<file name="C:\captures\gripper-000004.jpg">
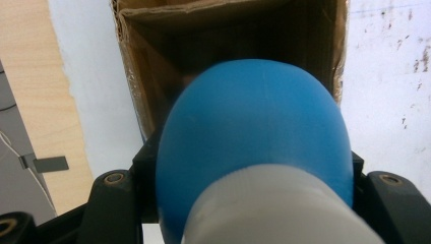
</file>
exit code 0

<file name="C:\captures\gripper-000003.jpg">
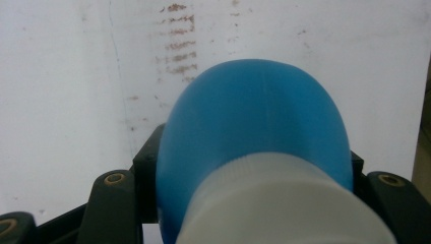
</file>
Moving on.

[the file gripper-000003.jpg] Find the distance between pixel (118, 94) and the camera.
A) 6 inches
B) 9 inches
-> B
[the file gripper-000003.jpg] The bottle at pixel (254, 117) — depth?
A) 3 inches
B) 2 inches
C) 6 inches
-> A
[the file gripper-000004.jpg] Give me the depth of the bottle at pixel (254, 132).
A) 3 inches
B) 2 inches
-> A
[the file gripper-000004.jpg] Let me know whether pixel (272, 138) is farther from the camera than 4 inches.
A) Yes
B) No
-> B
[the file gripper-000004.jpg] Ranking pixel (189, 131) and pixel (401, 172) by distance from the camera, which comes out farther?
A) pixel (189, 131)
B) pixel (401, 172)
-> B
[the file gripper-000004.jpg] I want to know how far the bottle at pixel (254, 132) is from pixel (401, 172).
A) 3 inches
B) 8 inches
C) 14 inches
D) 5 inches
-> C
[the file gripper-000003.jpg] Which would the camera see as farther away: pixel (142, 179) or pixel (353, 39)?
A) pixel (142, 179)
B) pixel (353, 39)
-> B
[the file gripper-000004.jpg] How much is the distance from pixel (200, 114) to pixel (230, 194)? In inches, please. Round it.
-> 1 inch.
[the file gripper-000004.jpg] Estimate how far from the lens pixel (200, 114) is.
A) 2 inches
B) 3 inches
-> B
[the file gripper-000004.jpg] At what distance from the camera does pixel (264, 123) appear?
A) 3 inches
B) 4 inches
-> A
